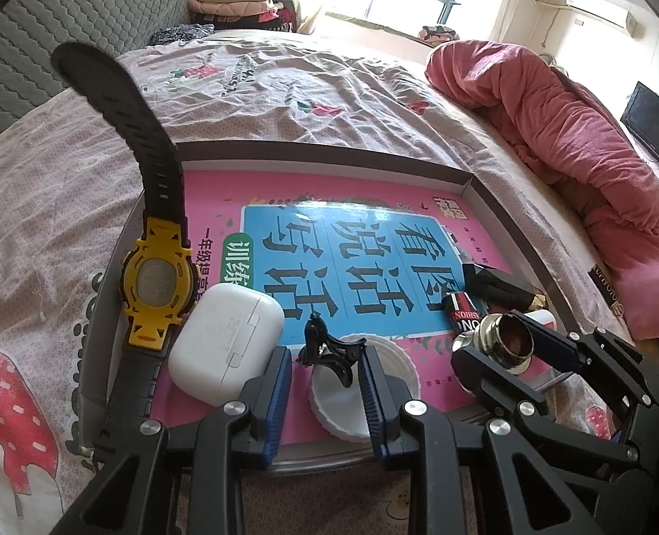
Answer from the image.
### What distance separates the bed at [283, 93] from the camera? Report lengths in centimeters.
37.8 cm

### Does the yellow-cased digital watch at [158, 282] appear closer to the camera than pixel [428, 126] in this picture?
Yes

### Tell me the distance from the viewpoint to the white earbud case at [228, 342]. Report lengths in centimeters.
11.3 cm

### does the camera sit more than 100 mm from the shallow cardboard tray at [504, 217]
Yes

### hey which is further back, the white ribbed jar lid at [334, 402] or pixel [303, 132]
Pixel [303, 132]

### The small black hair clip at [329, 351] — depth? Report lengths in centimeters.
11.8 cm

